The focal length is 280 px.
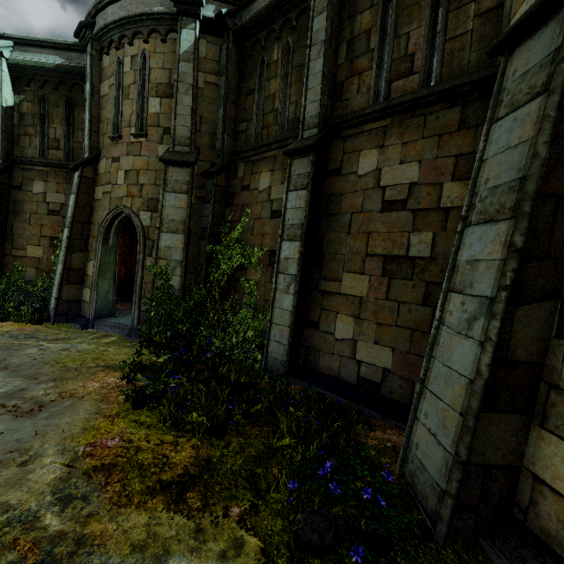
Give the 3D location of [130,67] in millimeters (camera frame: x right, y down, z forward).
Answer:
(-4727, -6712, 8820)

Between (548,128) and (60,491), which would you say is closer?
(548,128)

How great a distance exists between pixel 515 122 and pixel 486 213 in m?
0.94

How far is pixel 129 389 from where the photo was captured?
4.96 metres

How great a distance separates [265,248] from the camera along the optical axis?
7.50 m

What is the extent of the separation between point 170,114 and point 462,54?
7.68m

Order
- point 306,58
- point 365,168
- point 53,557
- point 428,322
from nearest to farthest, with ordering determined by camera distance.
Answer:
point 53,557 → point 428,322 → point 365,168 → point 306,58

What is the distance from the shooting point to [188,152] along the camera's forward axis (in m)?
8.48

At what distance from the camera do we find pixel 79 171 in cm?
934

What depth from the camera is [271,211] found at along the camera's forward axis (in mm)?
7598

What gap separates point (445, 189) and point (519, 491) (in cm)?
425

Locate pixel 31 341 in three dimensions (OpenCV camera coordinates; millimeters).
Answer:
(-6755, 1603, 7598)

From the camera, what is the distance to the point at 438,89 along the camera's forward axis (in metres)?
4.93

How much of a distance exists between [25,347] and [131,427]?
5213mm

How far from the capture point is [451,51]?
4973 millimetres

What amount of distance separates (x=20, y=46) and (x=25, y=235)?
23.7 ft

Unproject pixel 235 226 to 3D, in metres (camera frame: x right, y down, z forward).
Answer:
(-1.40, -1.70, 8.56)

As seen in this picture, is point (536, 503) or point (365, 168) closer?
point (536, 503)

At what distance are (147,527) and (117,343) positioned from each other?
21.5ft

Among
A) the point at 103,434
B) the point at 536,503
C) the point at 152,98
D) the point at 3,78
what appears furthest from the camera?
the point at 3,78

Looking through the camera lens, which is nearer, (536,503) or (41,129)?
(536,503)

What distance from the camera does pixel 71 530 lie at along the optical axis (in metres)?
2.54

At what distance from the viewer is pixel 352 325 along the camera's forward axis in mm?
5766
